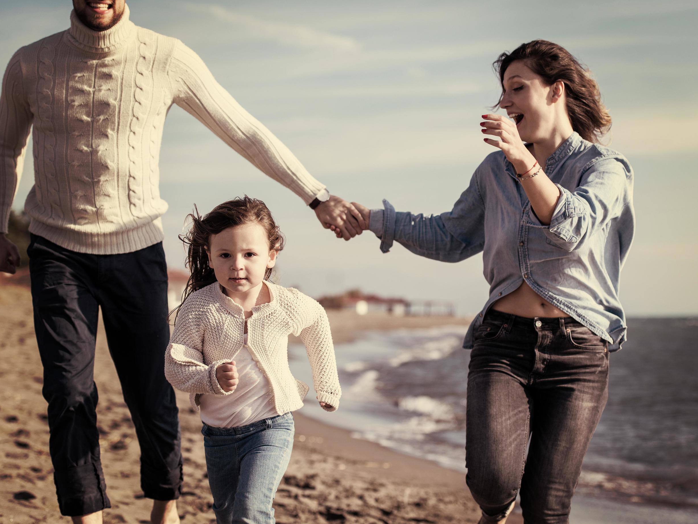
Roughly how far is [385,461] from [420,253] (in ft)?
12.2

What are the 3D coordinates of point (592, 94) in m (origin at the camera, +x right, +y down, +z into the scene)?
(1.08, -0.74, 3.06)

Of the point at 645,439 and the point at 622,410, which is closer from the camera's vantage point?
the point at 645,439

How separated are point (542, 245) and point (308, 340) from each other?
1001 mm

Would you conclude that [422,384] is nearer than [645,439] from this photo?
No

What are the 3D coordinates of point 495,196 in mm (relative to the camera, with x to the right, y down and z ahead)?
(638, -286, 3030)

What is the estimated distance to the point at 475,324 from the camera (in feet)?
10.1

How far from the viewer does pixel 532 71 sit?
9.52 feet

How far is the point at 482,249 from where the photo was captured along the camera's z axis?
3326mm

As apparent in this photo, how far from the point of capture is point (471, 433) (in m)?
2.76

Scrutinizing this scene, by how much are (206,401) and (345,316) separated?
36819 mm

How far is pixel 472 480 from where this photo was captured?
2.79 meters

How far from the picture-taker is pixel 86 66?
3020 mm

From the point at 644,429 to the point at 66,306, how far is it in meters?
10.4

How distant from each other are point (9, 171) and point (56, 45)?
2.08ft

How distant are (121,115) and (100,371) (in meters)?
7.61

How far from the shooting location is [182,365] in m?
2.48

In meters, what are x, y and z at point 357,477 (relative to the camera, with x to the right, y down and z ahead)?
(0.07, 1.74, 5.66)

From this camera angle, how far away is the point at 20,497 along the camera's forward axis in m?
4.09

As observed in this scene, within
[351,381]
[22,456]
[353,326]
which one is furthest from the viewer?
[353,326]

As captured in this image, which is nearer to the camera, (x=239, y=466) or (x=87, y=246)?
(x=239, y=466)

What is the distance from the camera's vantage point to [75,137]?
2995 mm

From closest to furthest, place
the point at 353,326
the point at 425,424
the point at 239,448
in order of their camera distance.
1. the point at 239,448
2. the point at 425,424
3. the point at 353,326
